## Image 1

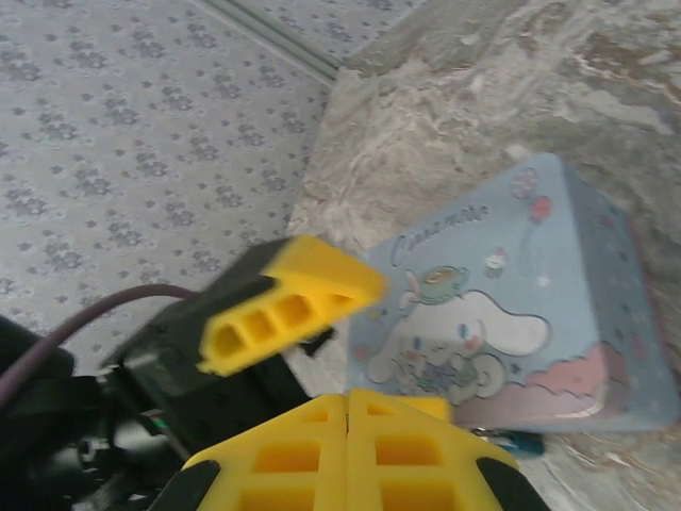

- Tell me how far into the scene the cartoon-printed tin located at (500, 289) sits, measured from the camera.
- about 8.1 inches
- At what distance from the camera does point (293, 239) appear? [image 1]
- about 5.9 inches
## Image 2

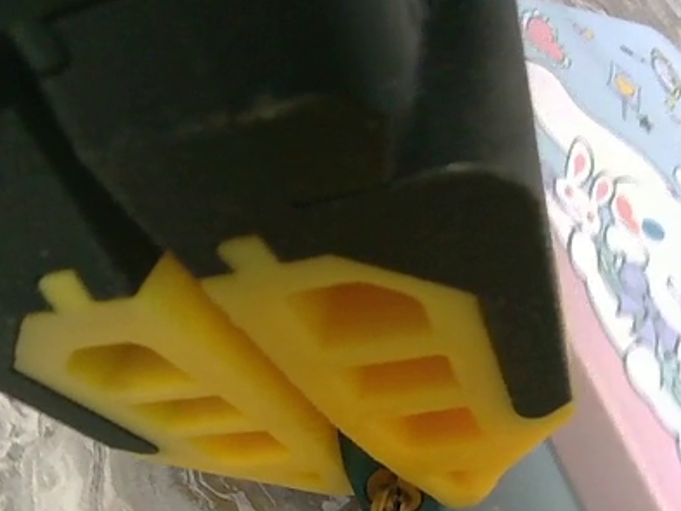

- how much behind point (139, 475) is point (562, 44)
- about 1.2 inches
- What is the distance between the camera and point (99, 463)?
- about 5.6 inches
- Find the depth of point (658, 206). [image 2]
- about 6.2 inches
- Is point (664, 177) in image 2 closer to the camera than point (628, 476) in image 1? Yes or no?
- yes
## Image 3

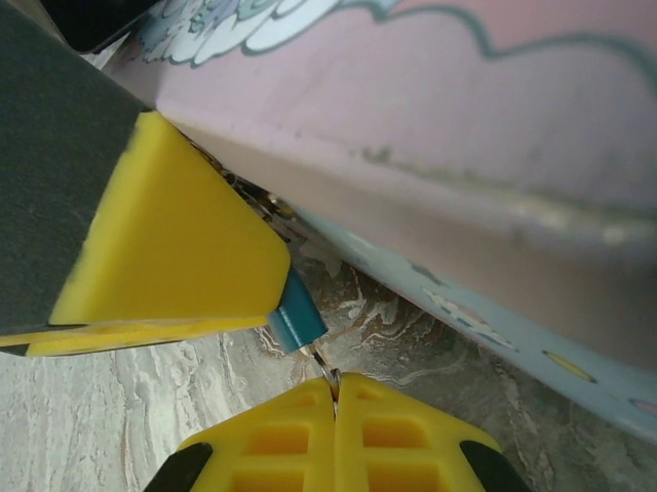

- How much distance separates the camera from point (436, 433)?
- about 2.6 inches
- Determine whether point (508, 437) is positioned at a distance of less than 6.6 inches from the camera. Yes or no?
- yes
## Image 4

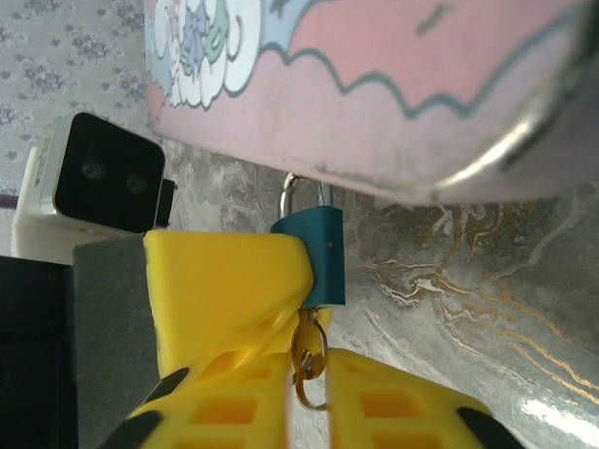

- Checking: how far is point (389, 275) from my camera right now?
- about 5.7 inches
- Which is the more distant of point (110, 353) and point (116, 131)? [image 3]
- point (110, 353)
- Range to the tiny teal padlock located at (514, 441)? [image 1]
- about 9.0 inches
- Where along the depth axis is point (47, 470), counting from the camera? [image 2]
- about 5.4 inches
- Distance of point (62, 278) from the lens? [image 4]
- about 4.7 inches
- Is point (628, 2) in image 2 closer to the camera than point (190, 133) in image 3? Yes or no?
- no
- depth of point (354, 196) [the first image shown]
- about 20.9 inches
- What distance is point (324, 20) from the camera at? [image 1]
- about 26.7 inches
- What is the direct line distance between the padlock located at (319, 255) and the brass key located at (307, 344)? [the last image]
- about 1.0 inches
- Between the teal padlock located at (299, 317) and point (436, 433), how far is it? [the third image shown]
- about 1.3 inches
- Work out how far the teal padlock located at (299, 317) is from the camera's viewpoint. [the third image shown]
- about 3.2 inches
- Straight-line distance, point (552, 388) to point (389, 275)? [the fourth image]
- about 2.5 inches
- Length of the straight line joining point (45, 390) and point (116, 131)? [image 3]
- about 7.7 inches
